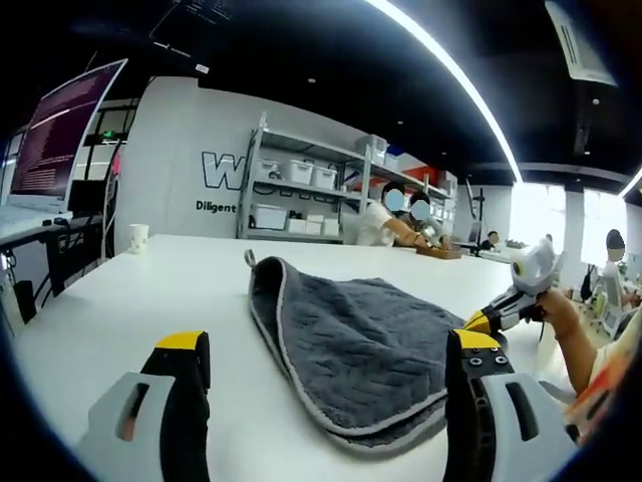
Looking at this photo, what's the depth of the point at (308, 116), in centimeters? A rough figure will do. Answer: 288 cm
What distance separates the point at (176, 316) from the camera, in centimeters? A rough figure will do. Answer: 22 cm
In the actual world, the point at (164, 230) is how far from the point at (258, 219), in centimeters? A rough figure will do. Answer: 123 cm
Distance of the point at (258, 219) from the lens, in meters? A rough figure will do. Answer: 2.36 m
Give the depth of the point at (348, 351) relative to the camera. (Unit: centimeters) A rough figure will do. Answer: 19 cm
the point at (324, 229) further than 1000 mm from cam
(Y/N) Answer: Y
